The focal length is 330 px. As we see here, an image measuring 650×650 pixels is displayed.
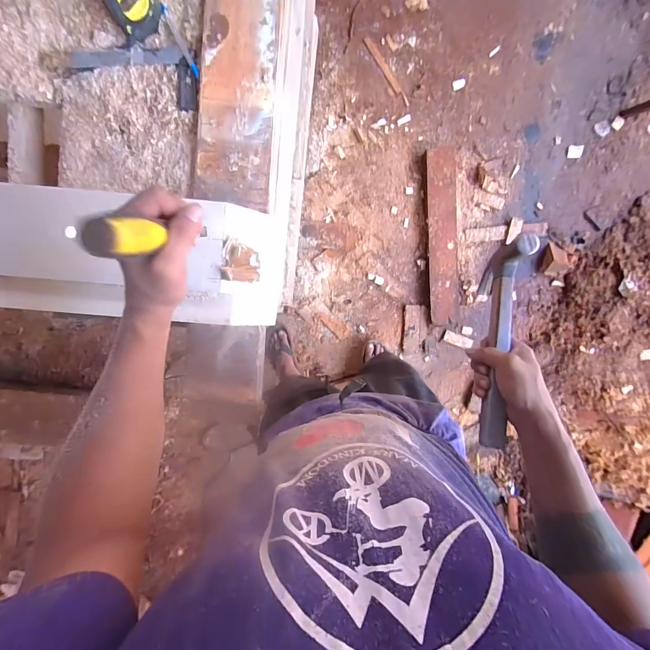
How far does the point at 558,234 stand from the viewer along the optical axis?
1336 millimetres

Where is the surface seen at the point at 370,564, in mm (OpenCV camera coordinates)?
(30, 155, 214)

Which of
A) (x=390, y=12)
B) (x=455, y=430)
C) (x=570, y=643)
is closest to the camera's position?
(x=570, y=643)

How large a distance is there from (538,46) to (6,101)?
1.761 meters

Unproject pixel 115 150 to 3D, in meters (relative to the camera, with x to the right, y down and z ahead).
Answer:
(-0.348, -0.289, 0.549)

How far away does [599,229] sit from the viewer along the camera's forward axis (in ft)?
4.418

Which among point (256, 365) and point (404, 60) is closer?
point (256, 365)

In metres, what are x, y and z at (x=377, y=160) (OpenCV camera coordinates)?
(0.208, -0.658, 1.327)

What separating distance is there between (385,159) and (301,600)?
4.692ft

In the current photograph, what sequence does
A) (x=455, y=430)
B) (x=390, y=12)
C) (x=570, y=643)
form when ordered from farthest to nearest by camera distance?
(x=390, y=12) → (x=455, y=430) → (x=570, y=643)

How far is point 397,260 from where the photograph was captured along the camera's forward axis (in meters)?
1.341

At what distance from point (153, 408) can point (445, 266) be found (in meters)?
1.207

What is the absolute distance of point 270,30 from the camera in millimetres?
514

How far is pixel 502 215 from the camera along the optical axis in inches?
52.91

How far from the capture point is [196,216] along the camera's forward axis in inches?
11.35

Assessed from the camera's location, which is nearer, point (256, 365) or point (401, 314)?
point (256, 365)

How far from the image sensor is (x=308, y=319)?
134.1 cm

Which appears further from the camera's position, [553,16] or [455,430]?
[553,16]

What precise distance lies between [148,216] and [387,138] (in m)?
1.300

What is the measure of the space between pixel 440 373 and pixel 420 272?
41.8 cm

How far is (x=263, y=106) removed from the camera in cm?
52.0

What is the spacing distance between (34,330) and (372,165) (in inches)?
60.79

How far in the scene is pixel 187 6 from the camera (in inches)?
20.71
